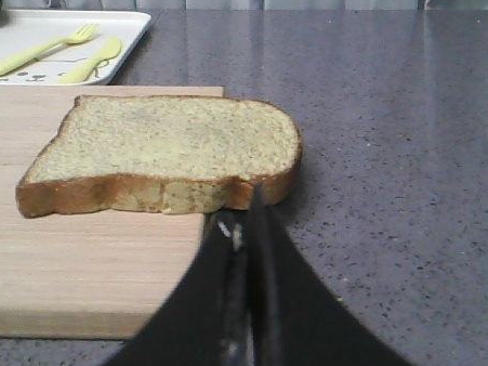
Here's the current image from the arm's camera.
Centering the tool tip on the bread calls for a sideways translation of 41 mm left.
